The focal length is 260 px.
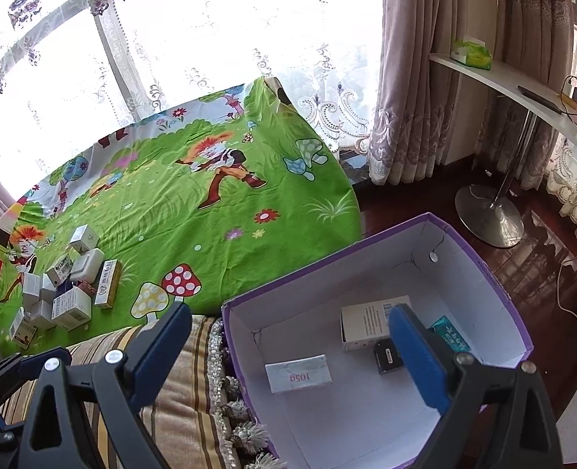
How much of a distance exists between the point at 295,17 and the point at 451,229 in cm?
77.2

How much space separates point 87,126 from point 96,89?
134 mm

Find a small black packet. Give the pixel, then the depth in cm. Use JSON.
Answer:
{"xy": [386, 356], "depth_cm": 27.7}

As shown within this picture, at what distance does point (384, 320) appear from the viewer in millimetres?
293

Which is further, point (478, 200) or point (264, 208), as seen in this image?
point (478, 200)

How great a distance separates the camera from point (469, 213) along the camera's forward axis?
100.1 centimetres

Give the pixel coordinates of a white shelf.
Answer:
(511, 84)

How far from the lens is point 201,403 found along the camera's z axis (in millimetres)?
161

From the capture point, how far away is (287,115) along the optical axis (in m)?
0.406

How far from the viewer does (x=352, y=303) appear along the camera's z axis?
1.185ft

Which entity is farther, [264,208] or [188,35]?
[188,35]

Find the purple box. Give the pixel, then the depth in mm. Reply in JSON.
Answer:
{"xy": [490, 280], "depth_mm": 237}

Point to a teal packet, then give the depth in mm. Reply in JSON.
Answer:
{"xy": [451, 336], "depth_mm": 278}

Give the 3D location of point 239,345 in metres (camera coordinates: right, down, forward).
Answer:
(-0.055, 0.122, 0.260)

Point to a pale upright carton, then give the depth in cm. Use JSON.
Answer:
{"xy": [365, 326], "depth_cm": 29.4}

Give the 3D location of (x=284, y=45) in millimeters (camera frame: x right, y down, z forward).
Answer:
(-15, -603, 658)

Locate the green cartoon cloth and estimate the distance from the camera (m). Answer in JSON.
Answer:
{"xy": [203, 238], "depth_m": 0.354}

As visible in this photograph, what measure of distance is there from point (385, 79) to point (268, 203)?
74.1 cm

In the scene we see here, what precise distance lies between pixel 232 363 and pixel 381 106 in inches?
38.72

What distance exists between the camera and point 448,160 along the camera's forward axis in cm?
112.1

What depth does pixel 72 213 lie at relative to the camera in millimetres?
485

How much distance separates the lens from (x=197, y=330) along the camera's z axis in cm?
24.3

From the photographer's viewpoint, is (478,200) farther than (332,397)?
Yes
